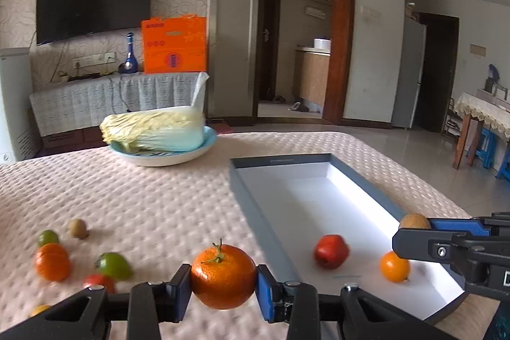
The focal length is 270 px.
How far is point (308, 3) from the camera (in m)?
2.722
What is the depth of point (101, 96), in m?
1.505
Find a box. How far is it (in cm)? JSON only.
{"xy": [174, 43], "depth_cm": 143.7}
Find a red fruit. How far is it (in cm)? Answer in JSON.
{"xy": [331, 249], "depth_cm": 23.6}
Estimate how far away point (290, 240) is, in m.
0.287
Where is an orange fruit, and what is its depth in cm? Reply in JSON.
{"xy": [224, 274], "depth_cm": 13.4}
